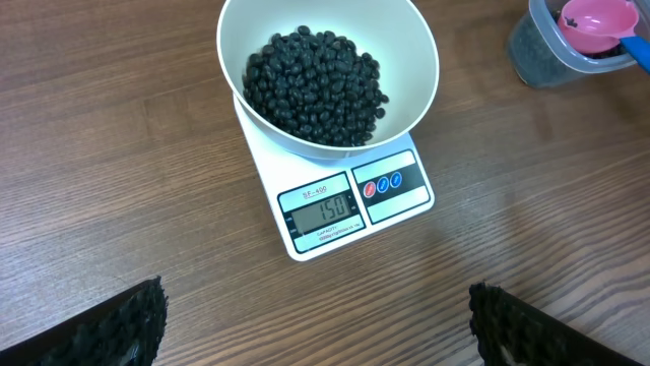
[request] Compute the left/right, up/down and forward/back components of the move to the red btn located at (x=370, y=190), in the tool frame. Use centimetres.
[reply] right by 4.1 centimetres / down by 6.8 centimetres / forward by 20.2 centimetres
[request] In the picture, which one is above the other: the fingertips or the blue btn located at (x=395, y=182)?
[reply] the blue btn located at (x=395, y=182)
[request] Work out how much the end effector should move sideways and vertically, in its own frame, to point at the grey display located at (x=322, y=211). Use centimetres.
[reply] left by 0.3 centimetres / down by 7.9 centimetres
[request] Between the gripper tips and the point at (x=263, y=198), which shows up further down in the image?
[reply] the gripper tips
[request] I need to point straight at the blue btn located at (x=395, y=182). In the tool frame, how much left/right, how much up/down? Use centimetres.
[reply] right by 6.6 centimetres / down by 6.5 centimetres
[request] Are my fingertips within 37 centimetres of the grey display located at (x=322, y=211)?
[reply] yep
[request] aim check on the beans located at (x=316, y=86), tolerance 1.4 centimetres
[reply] nope
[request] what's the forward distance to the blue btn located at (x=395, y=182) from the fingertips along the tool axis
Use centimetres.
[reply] approximately 21.2 centimetres
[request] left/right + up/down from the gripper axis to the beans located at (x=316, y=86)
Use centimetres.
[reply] left by 0.8 centimetres / up by 2.4 centimetres
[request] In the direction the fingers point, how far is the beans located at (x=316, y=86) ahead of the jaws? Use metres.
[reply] approximately 0.212 metres
